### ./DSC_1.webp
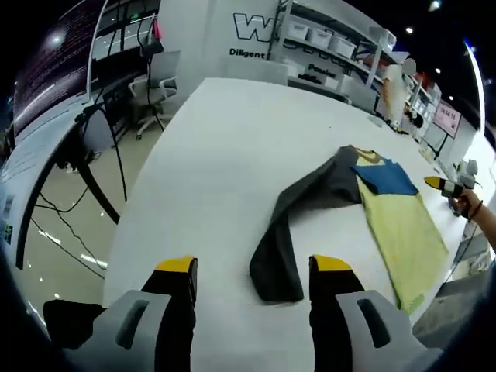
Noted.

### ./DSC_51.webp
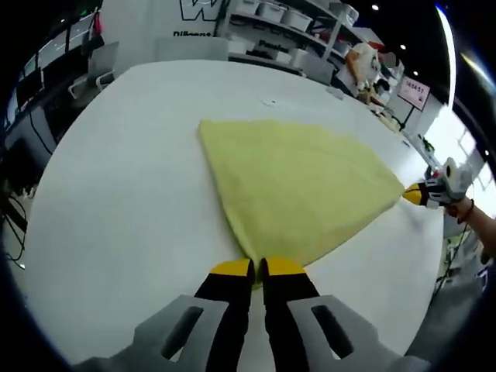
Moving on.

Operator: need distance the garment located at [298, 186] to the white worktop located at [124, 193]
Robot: Roughly 19.3 cm.
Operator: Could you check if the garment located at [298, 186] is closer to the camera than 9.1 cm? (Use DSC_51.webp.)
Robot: No.
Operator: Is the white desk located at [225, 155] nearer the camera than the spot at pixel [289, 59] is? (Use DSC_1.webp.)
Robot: Yes.
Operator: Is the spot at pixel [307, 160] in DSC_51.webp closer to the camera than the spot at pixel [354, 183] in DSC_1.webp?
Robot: Yes.
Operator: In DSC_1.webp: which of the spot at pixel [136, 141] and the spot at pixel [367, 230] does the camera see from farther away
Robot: The spot at pixel [136, 141].
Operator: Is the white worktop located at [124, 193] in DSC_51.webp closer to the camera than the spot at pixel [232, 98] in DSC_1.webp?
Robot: Yes.
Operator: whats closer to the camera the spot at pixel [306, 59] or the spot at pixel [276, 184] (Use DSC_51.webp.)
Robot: The spot at pixel [276, 184].
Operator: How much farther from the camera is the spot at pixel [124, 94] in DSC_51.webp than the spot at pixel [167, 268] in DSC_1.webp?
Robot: 18.5 cm.
